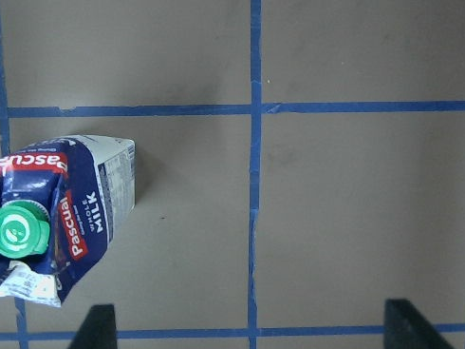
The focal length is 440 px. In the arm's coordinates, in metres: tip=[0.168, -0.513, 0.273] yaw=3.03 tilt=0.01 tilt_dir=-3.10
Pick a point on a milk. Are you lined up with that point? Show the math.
Milk: at (50, 218)
Going straight down, the gripper lands at: (224, 179)
Offset right in the picture ≈ -0.106 m
Offset up in the picture ≈ 0.011 m (as if seen from straight overhead; perspective puts the point's pixel below the landing spot)
Picture right, in the arm's axes = (cos(yaw), sin(yaw)) = (cos(3.03), sin(3.03)) = (-0.994, 0.111)
Picture up, in the arm's axes = (-sin(yaw), cos(yaw)) = (-0.111, -0.994)
Move = offset right * picture right + offset up * picture up = -0.106 * (-0.994, 0.111) + 0.011 * (-0.111, -0.994) = (0.104, -0.023) m
Goal = tip + move = (0.168, -0.513) + (0.104, -0.023) = (0.272, -0.536) m
Distance to move = sqrt(0.104^2 + (-0.023)^2) = 0.107 m
Lined up (within 0.02 m)? 0.107 >= 0.02, so no
